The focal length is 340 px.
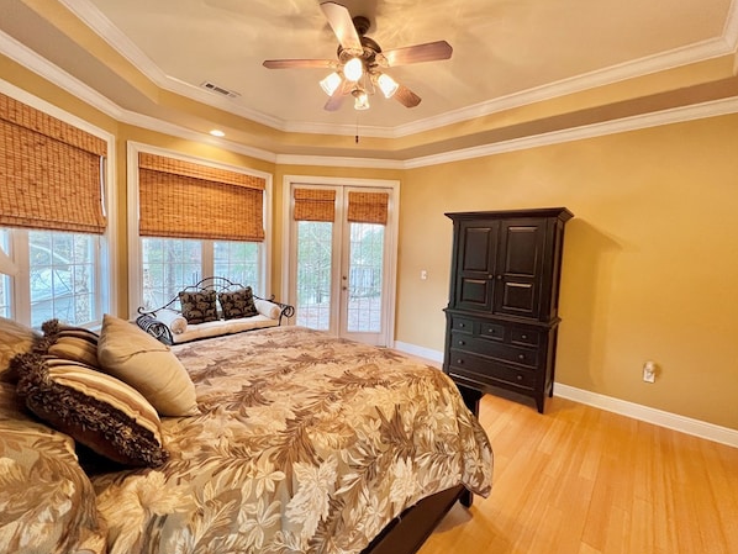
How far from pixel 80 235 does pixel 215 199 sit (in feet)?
4.50

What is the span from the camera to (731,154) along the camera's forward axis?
2.58m

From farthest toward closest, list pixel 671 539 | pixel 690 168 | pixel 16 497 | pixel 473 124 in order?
pixel 473 124 > pixel 690 168 > pixel 671 539 > pixel 16 497

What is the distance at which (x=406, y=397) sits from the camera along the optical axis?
5.40ft

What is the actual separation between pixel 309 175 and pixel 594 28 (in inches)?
130

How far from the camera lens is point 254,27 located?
233 centimetres

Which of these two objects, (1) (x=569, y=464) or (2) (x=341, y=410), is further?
(1) (x=569, y=464)

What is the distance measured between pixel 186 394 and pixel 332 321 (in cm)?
341

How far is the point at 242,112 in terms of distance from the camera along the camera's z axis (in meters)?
3.63

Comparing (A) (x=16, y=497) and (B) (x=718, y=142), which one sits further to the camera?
(B) (x=718, y=142)

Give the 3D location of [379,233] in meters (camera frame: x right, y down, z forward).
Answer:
(0.15, -0.61, 4.74)

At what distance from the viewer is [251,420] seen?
1.33 m

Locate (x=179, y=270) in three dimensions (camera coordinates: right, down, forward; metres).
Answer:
(-2.12, -0.07, 3.85)

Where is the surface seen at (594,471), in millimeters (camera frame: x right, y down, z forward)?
(1489, 1286, 2238)

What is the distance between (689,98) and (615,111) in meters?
0.46

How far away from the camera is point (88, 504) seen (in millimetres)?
808

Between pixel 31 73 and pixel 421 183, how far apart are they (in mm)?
3698

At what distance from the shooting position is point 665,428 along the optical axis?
2.83 metres

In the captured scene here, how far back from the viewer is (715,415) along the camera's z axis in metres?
2.67

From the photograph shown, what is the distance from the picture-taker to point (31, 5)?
1.90m

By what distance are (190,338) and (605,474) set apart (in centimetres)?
341

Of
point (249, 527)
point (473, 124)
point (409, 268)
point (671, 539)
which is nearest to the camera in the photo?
point (249, 527)
